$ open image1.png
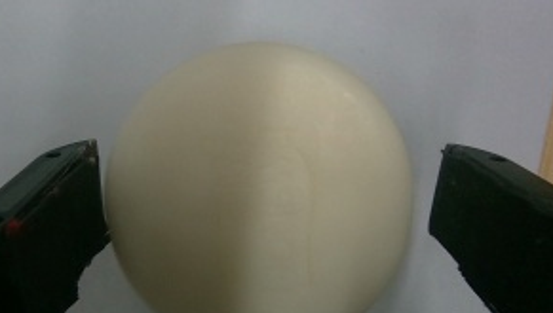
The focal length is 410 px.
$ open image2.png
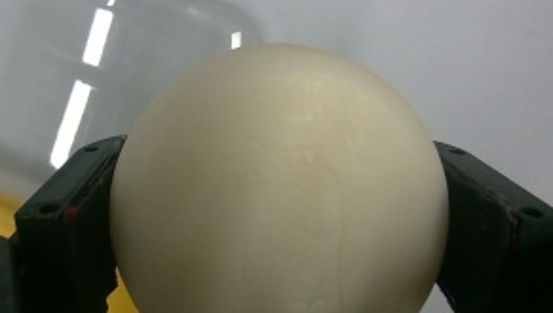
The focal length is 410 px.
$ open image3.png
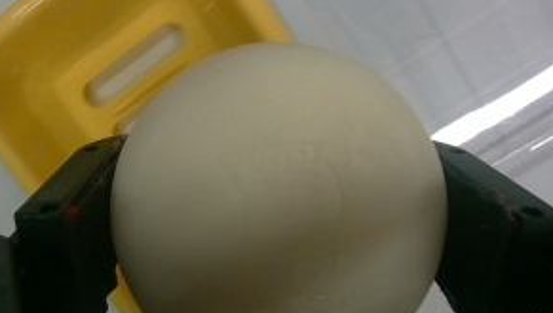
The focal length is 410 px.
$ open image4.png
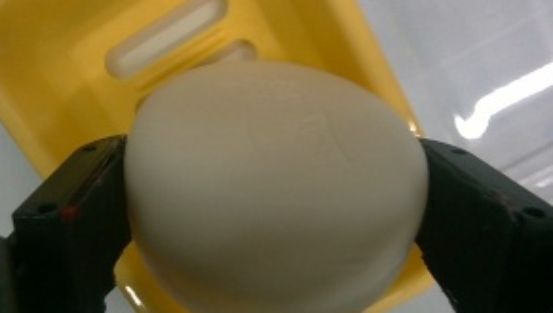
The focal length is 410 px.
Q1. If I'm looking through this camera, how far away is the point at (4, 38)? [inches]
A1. around 3.8 inches

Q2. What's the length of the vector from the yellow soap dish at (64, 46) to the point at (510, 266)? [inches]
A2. around 4.7 inches

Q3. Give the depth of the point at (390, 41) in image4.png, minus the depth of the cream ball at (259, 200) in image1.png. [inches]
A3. 2.4 inches

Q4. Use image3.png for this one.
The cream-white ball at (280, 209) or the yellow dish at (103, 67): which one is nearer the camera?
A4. the cream-white ball

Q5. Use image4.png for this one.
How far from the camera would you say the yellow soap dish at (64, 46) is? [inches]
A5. around 4.5 inches

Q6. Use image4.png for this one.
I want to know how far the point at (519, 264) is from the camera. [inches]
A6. around 2.8 inches

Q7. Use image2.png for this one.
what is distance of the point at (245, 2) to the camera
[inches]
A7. around 6.4 inches

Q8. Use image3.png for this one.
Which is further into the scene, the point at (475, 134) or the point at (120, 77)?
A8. the point at (475, 134)

